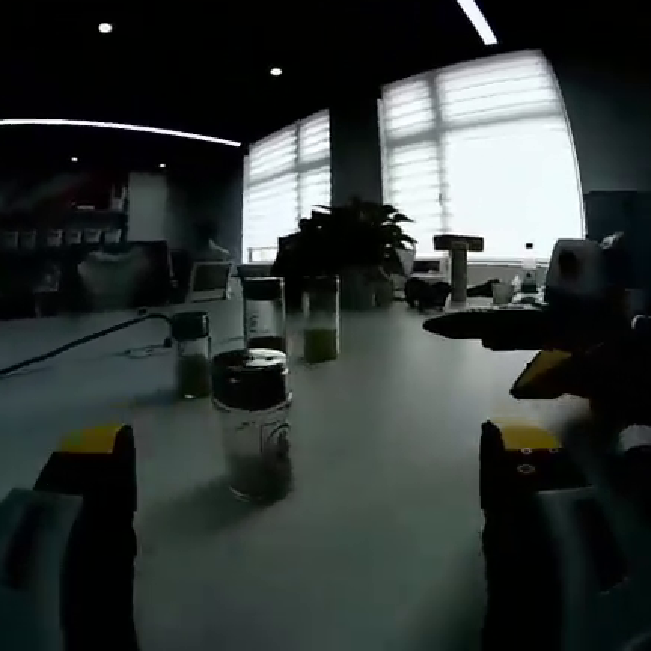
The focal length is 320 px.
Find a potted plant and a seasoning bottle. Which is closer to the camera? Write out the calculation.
Potted plant: at (351, 241), depth ~ 101.3 cm
Seasoning bottle: at (250, 382), depth ~ 15.7 cm
Compare the depths: 15.7 < 101.3
Answer: seasoning bottle
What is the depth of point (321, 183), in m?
3.283
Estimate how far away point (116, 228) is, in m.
4.165
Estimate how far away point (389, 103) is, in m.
2.596
